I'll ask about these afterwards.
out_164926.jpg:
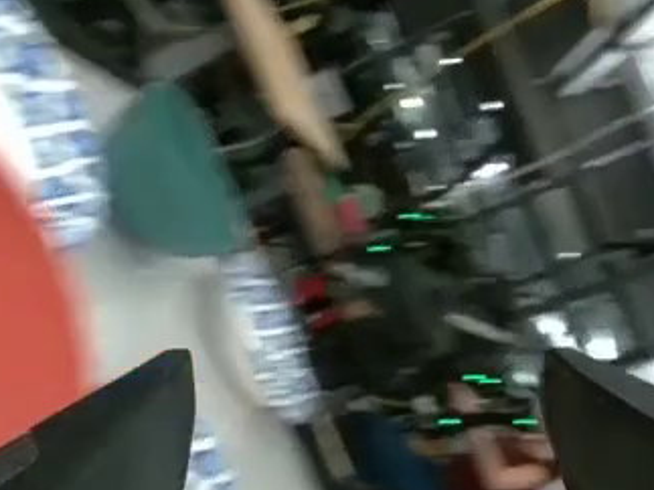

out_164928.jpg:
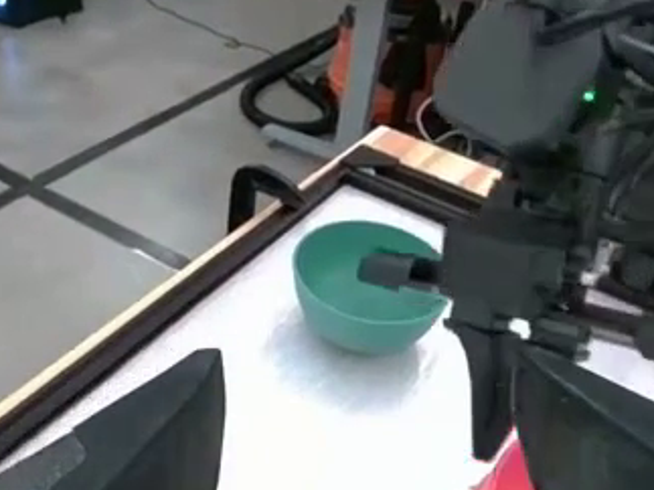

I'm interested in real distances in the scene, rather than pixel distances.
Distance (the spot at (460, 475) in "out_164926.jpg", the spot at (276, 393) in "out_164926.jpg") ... 205 centimetres
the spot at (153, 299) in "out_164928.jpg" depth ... 63 centimetres
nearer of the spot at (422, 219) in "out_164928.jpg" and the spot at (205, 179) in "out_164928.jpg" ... The spot at (422, 219) in "out_164928.jpg"
